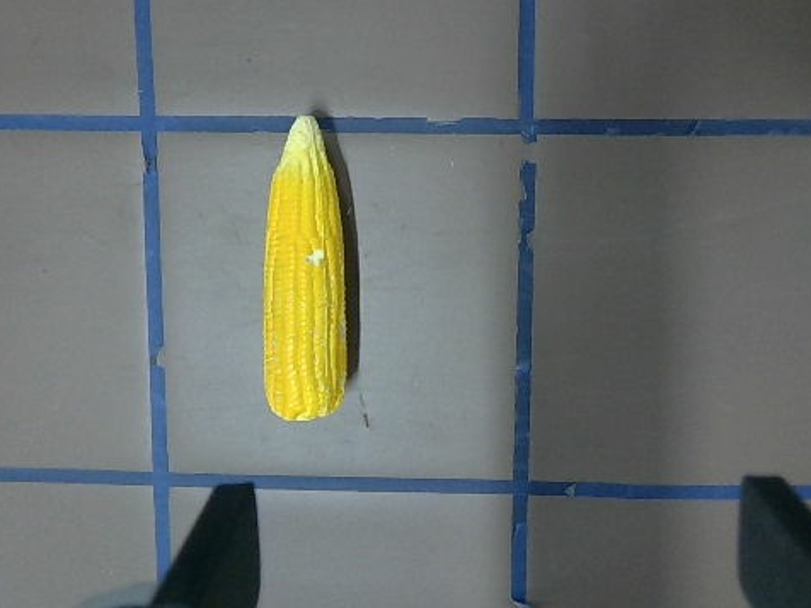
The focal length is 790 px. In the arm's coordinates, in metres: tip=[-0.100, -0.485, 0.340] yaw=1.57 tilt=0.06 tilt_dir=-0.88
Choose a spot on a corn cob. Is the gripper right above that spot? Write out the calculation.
Corn cob: pixel (302, 263)
Spot straight below the gripper: (473, 229)
Error right in the image ≈ -0.103 m
Error up in the image ≈ -0.015 m
Image right, in the arm's axes = (cos(yaw), sin(yaw)) = (cos(1.57), sin(1.57)) = (0.001, 1.000)
Image up, in the arm's axes = (-sin(yaw), cos(yaw)) = (-1.000, 0.001)
Move = error right · image right + error up · image up = -0.103 · (0.001, 1.000) + (-0.015) · (-1.000, 0.001) = (0.015, -0.103) m
Goal = tip + move = (-0.100, -0.485) + (0.015, -0.103) = (-0.085, -0.588) m
Distance to move = √(0.015² + (-0.103)²) = 0.104 m
Lined up (within 0.02 m)? 0.104 ≥ 0.02, so no
